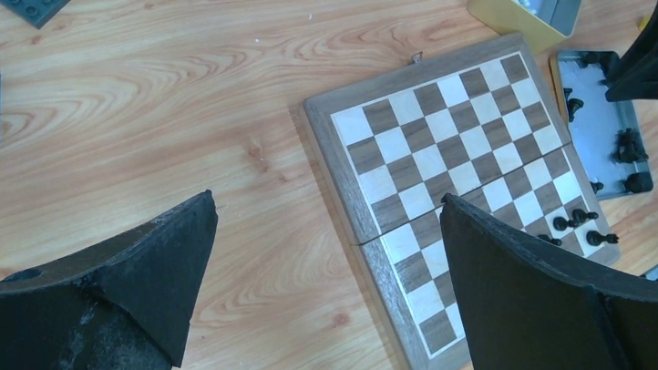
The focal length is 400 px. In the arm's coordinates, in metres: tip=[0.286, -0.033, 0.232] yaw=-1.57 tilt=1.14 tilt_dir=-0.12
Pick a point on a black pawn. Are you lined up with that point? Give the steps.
Black pawn: pixel (596, 238)
Going straight down, the gripper lands at: (264, 227)
Gap right in the image ≈ 0.360 m
Gap up in the image ≈ -0.005 m
Image right, in the arm's axes = (cos(yaw), sin(yaw)) = (cos(-1.57), sin(-1.57)) = (0.001, -1.000)
Image up, in the arm's axes = (-sin(yaw), cos(yaw)) = (1.000, 0.001)
Move = gap right * image right + gap up * image up = 0.360 * (0.001, -1.000) + (-0.005) * (1.000, 0.001) = (-0.005, -0.360) m
Goal = tip + move = (0.286, -0.033) + (-0.005, -0.360) = (0.281, -0.393) m
Distance to move = sqrt((-0.005)^2 + (-0.360)^2) = 0.360 m
Lined up (within 0.02 m)? 0.360 >= 0.02, so no
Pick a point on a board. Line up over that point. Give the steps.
Board: pixel (448, 126)
Going straight down, the gripper lands at: (264, 227)
Gap right in the image ≈ 0.182 m
Gap up in the image ≈ 0.106 m
Image right, in the arm's axes = (cos(yaw), sin(yaw)) = (cos(-1.57), sin(-1.57)) = (0.001, -1.000)
Image up, in the arm's axes = (-sin(yaw), cos(yaw)) = (1.000, 0.001)
Move = gap right * image right + gap up * image up = 0.182 * (0.001, -1.000) + 0.106 * (1.000, 0.001) = (0.106, -0.182) m
Goal = tip + move = (0.286, -0.033) + (0.106, -0.182) = (0.392, -0.215) m
Distance to move = sqrt(0.106^2 + (-0.182)^2) = 0.211 m
Lined up before moving (within 0.02 m)? 0.211 >= 0.02, so no
